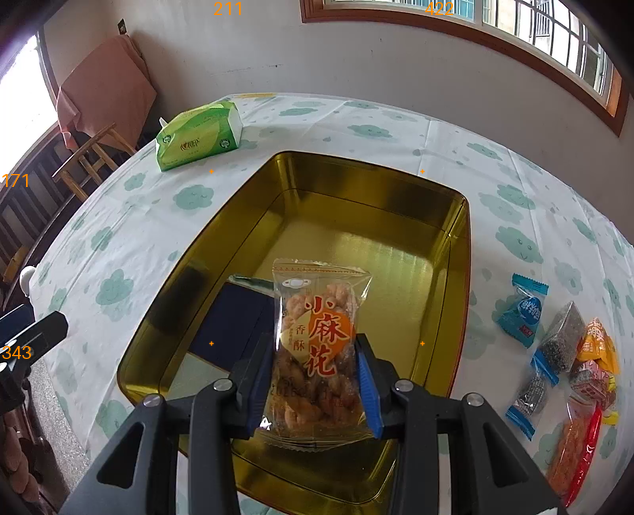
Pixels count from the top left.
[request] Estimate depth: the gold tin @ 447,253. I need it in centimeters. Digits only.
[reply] 19.0
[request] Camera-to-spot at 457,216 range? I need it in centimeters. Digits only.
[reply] 17.1
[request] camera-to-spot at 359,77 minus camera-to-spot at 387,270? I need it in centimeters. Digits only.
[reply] 62.9
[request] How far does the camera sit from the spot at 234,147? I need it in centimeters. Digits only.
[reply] 30.9
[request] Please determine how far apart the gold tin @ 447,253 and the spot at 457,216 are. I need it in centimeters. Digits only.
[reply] 3.5
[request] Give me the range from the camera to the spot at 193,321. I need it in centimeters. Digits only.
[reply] 17.1
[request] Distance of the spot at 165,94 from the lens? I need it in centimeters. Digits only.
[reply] 133.5
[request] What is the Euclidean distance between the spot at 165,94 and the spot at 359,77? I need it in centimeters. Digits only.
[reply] 164.1
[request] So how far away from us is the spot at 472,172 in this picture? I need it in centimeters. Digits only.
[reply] 25.7
